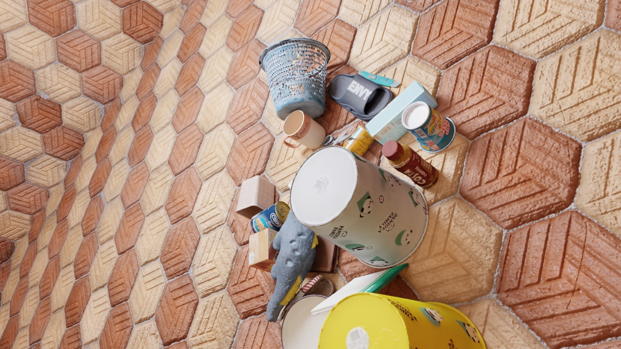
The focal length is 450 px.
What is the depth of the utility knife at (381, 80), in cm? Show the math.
Edges: (358, 73), (398, 85)
Real size across the line of sight ≈ 12.0 cm
Apparent size = √((398 - 358)² + (85 - 73)²) = 42 px
Distance = focal length · real size / apparent size = 450 · 12.0 / 42 = 128.6 cm
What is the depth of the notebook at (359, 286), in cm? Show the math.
Edges: (311, 313), (408, 264)
Real size across the line of sight ≈ 23.2 cm
Apparent size = √((408 - 311)² + (313 - 264)²) = 109 px
Distance = focal length · real size / apparent size = 450 · 23.2 / 109 = 95.8 cm
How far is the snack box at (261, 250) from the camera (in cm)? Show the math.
Edges: (267, 228), (267, 272)
Real size across the line of sight ≈ 12.3 cm
Apparent size = 272 - 228 = 44 px
Distance = focal length · real size / apparent size = 450 · 12.3 / 44 = 125.8 cm
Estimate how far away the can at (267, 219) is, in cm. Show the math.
Edges: (251, 230), (290, 208)
Real size across the line of sight ≈ 13.0 cm
Apparent size = √((290 - 251)² + (230 - 208)²) = 45 px
Distance = focal length · real size / apparent size = 450 · 13.0 / 45 = 130.0 cm
